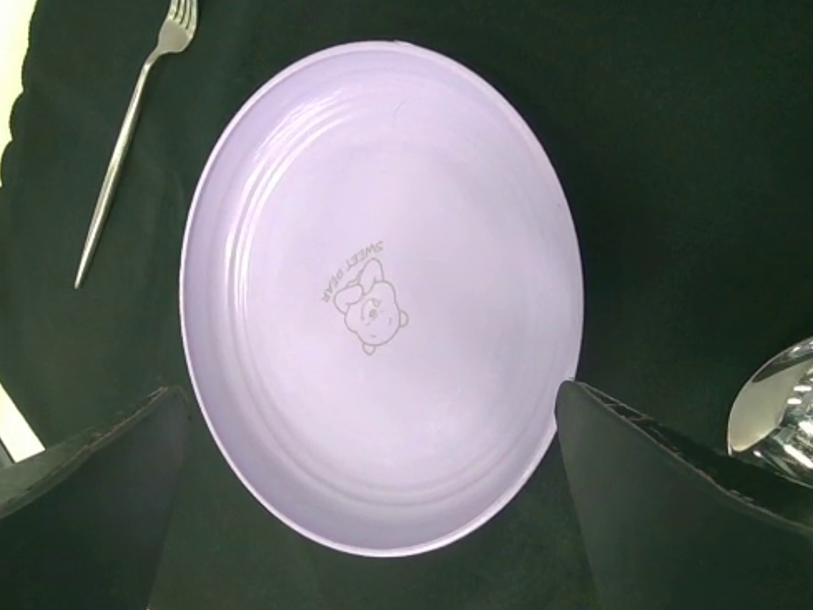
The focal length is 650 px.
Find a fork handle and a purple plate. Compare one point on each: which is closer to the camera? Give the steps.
Fork handle: at (143, 77), depth ≈ 36.2 cm
Purple plate: at (383, 263), depth ≈ 26.8 cm
Comparison: 26.8 < 36.2
Closer to the camera: purple plate
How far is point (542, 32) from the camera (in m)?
0.225
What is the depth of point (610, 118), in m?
0.212
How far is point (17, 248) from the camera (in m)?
0.474
